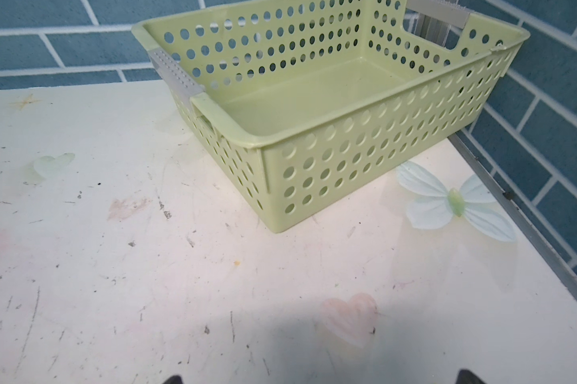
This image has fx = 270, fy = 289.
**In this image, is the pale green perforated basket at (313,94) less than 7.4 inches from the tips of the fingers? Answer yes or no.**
no

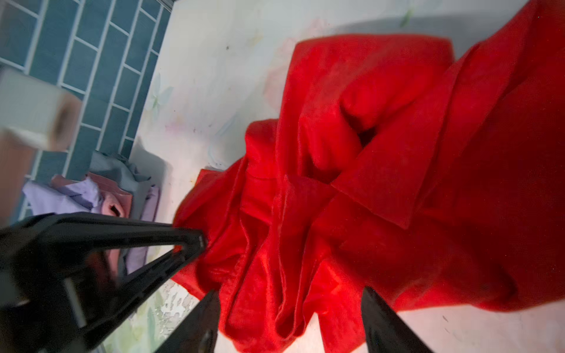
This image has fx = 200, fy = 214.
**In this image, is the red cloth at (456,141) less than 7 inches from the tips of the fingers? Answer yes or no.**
yes

